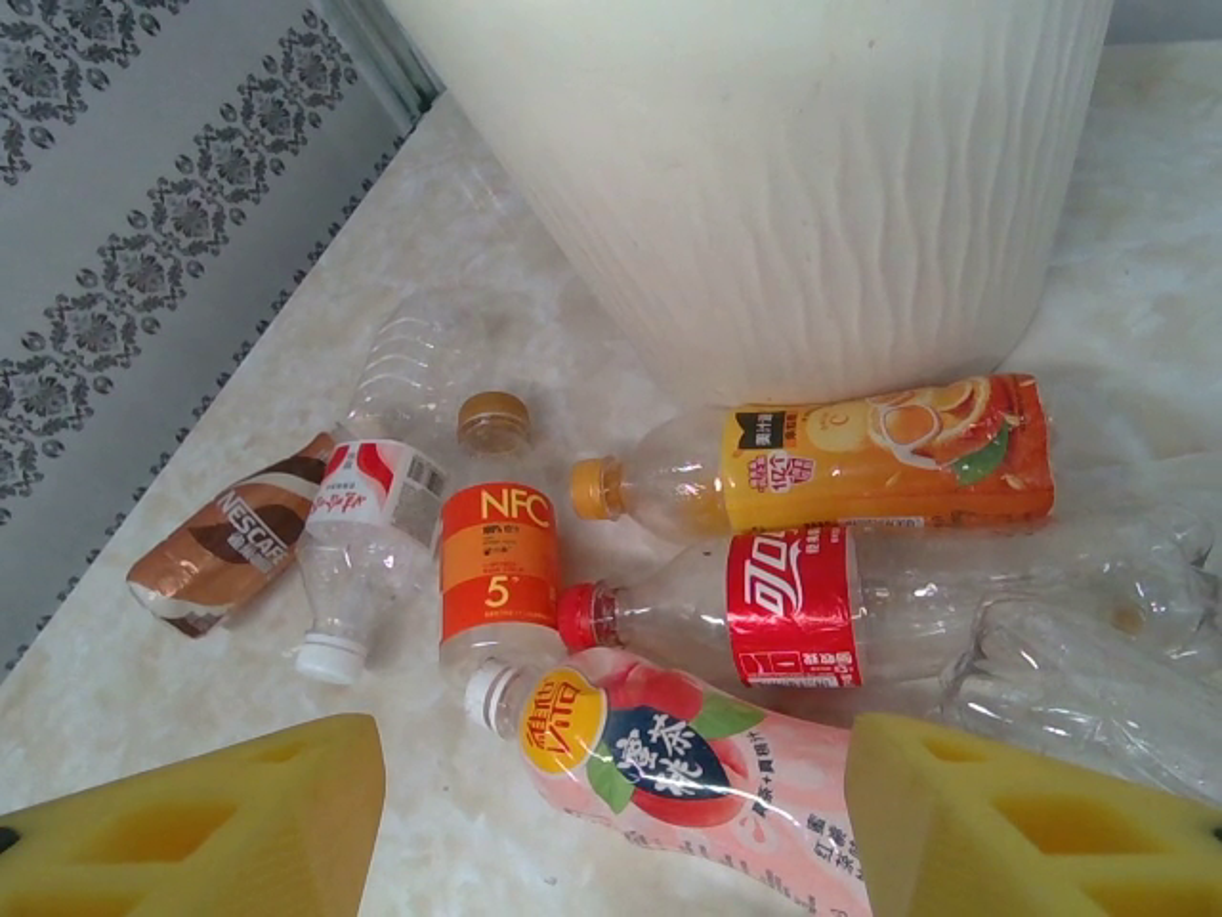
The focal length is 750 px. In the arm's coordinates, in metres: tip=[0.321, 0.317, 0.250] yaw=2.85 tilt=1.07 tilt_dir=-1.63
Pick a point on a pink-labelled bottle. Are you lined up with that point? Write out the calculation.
Pink-labelled bottle: pixel (669, 755)
Where the gripper would land if lowered vertically: (832, 867)
Gap right in the image ≈ -0.050 m
Gap up in the image ≈ 0.036 m
Image right, in the arm's axes = (cos(yaw), sin(yaw)) = (cos(2.85), sin(2.85)) = (-0.958, 0.287)
Image up, in the arm's axes = (-sin(yaw), cos(yaw)) = (-0.287, -0.958)
Move = gap right × image right + gap up × image up = -0.050 × (-0.958, 0.287) + 0.036 × (-0.287, -0.958) = (0.038, -0.049) m
New position = tip + move = (0.321, 0.317) + (0.038, -0.049) = (0.359, 0.268) m
Distance to move = √(0.038² + (-0.049)²) = 0.062 m
Lined up (within 0.02 m)? 0.062 ≥ 0.02, so no
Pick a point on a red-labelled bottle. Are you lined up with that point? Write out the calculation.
Red-labelled bottle: pixel (793, 612)
Where the gripper would land if lowered vertically: (832, 867)
Gap right in the image ≈ -0.001 m
Gap up in the image ≈ 0.083 m
Image right, in the arm's axes = (cos(yaw), sin(yaw)) = (cos(2.85), sin(2.85)) = (-0.958, 0.287)
Image up, in the arm's axes = (-sin(yaw), cos(yaw)) = (-0.287, -0.958)
Move = gap right × image right + gap up × image up = -0.001 × (-0.958, 0.287) + 0.083 × (-0.287, -0.958) = (-0.023, -0.080) m
New position = tip + move = (0.321, 0.317) + (-0.023, -0.080) = (0.298, 0.237) m
Distance to move = √((-0.023)² + (-0.080)²) = 0.083 m
Lined up (within 0.02 m)? 0.083 ≥ 0.02, so no
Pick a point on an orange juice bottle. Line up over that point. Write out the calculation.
Orange juice bottle: pixel (860, 459)
Where the gripper would land if lowered vertically: (832, 867)
Gap right in the image ≈ 0.032 m
Gap up in the image ≈ 0.142 m
Image right, in the arm's axes = (cos(yaw), sin(yaw)) = (cos(2.85), sin(2.85)) = (-0.958, 0.287)
Image up, in the arm's axes = (-sin(yaw), cos(yaw)) = (-0.287, -0.958)
Move = gap right × image right + gap up × image up = 0.032 × (-0.958, 0.287) + 0.142 × (-0.287, -0.958) = (-0.071, -0.127) m
New position = tip + move = (0.321, 0.317) + (-0.071, -0.127) = (0.250, 0.190) m
Distance to move = √((-0.071)² + (-0.127)²) = 0.145 m
Lined up before moving (within 0.02 m)? 0.145 ≥ 0.02, so no
